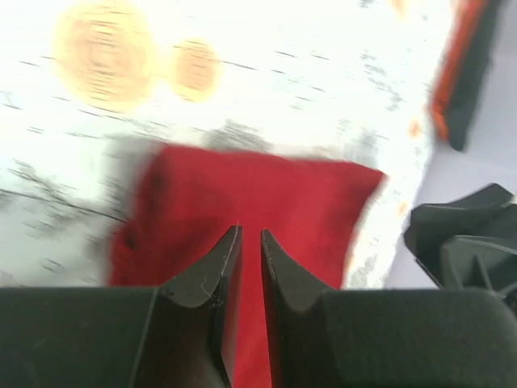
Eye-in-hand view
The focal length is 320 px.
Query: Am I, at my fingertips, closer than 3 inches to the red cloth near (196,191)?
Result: yes
